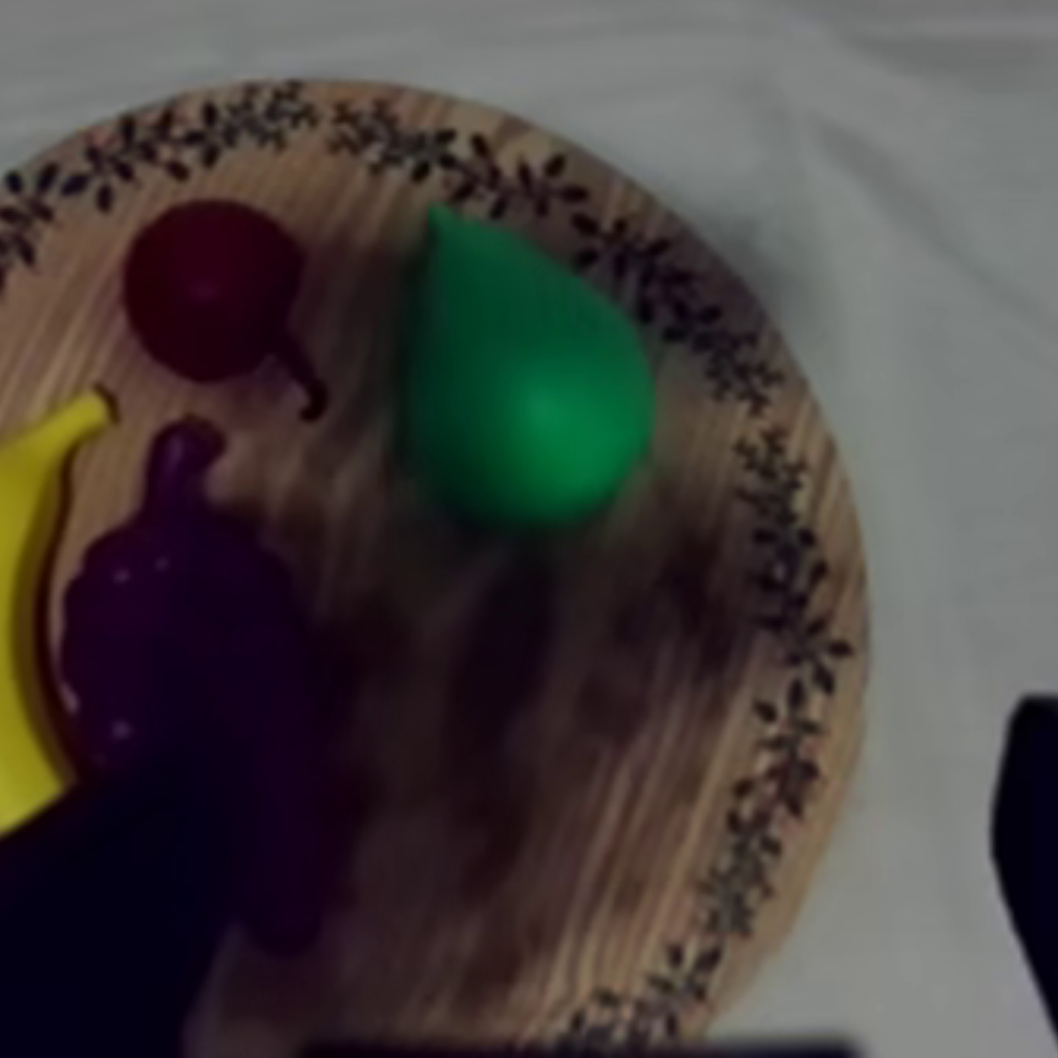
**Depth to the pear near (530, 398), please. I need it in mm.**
285mm

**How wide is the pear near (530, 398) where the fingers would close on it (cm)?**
6.3cm

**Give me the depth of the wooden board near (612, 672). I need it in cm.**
33.0cm

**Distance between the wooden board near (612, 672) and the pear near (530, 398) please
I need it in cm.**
8.7cm

